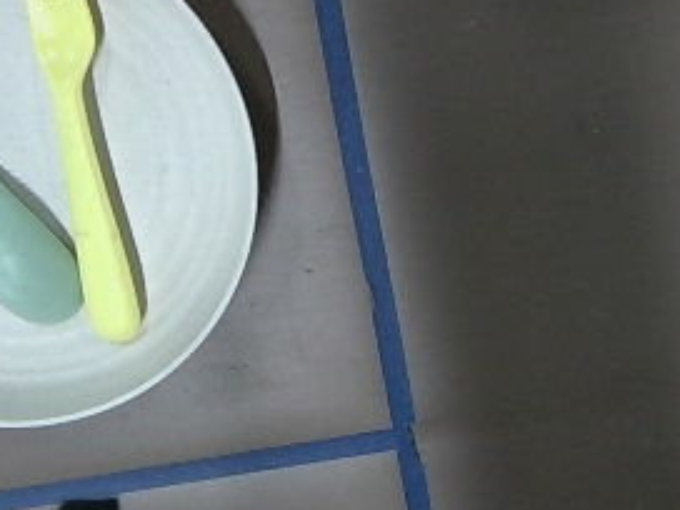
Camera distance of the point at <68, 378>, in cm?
That's 48.5 cm.

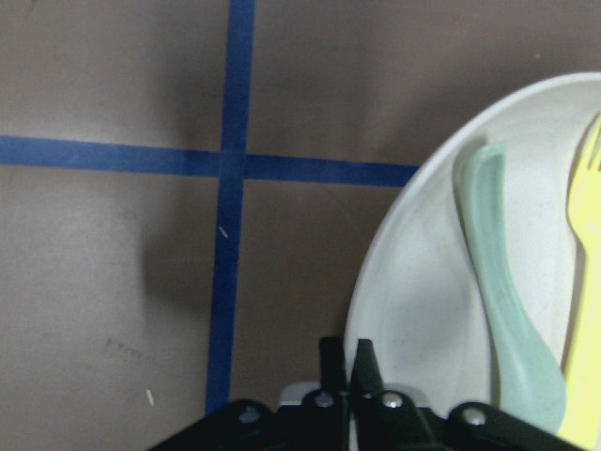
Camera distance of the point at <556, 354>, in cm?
That's 20.8 cm.

